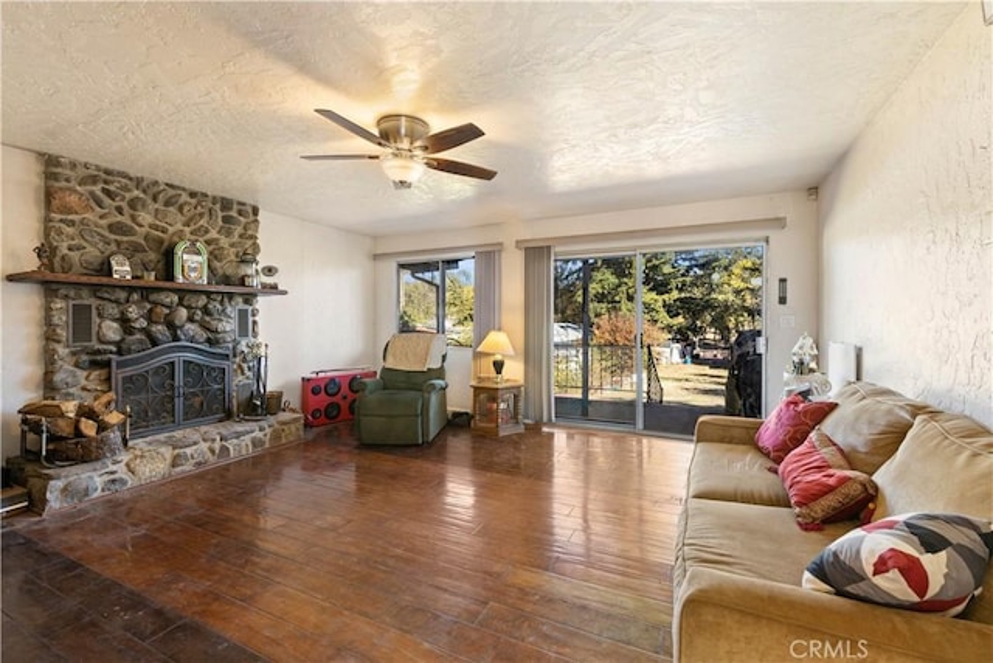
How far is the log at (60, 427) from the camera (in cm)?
287.7
